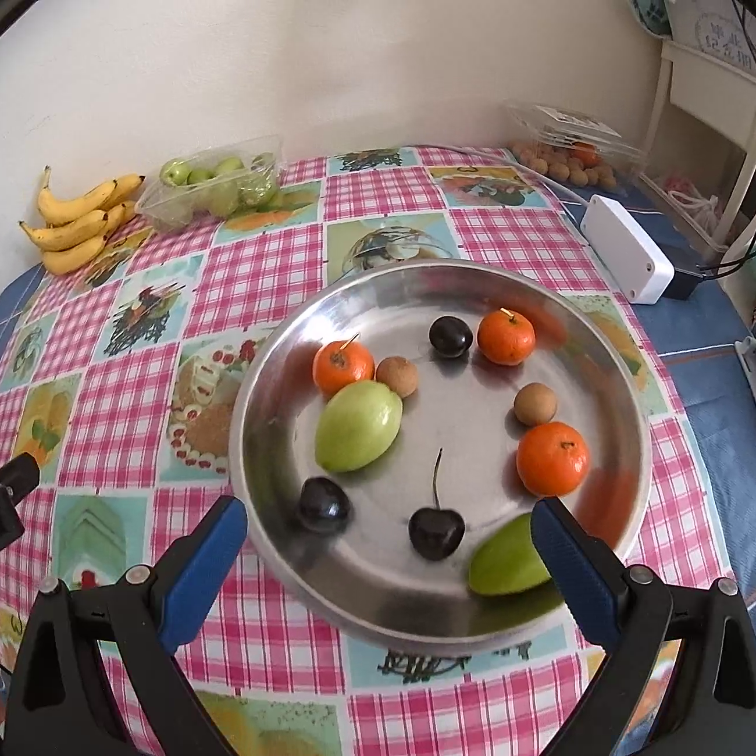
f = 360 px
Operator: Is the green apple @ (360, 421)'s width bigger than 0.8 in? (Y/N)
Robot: Y.
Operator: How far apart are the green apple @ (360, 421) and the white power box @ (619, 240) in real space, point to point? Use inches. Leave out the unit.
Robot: 10.8
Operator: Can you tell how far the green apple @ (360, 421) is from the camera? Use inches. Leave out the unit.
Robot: 6.8
